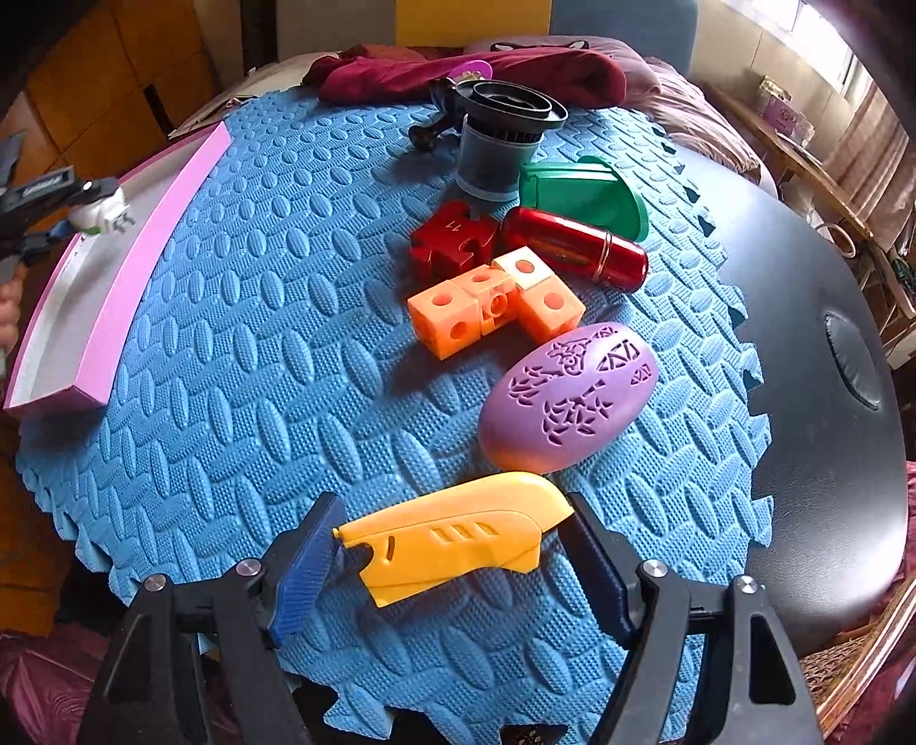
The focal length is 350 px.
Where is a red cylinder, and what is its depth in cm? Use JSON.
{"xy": [579, 244], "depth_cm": 14.2}
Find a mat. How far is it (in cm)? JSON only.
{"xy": [258, 373], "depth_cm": 14.3}
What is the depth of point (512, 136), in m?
0.137
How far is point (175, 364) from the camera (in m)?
0.146
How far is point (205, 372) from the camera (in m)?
0.144
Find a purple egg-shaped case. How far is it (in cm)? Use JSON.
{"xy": [567, 396], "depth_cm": 10.8}
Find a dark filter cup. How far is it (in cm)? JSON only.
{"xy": [504, 144], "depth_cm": 14.1}
